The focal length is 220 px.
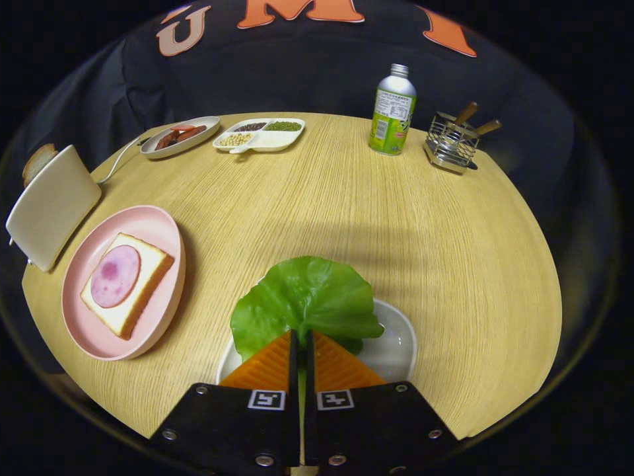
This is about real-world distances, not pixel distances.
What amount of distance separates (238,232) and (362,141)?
29.1 cm

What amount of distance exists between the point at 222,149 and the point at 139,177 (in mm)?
194

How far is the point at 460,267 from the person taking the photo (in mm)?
201

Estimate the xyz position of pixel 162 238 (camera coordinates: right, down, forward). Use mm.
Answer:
(-171, -1, 196)

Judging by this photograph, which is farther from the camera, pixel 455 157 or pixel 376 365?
pixel 455 157

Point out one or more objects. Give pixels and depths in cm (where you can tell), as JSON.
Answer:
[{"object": "wooden table", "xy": [402, 224], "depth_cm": 23.5}, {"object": "leafy greens", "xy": [308, 301], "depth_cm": 14.1}, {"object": "pink plate", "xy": [93, 330]}, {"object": "small oval dish", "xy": [180, 137], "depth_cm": 37.3}, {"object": "white tray", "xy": [393, 344], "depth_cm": 14.6}, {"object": "green bottle", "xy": [393, 112], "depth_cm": 26.2}]

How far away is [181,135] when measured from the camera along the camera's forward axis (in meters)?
0.378

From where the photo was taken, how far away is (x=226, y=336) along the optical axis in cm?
15.1

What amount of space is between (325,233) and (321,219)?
0.022 m

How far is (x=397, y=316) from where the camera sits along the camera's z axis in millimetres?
155

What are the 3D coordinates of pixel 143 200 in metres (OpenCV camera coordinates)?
(-0.276, -0.073, 0.262)

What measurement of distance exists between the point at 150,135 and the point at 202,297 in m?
0.711

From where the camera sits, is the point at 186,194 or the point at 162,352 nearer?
the point at 162,352

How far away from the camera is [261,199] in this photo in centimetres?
25.4

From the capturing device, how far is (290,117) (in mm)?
444

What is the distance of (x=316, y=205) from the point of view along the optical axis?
0.249 metres

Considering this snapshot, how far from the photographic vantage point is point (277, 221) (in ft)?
0.762

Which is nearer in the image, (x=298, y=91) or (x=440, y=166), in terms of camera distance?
(x=440, y=166)
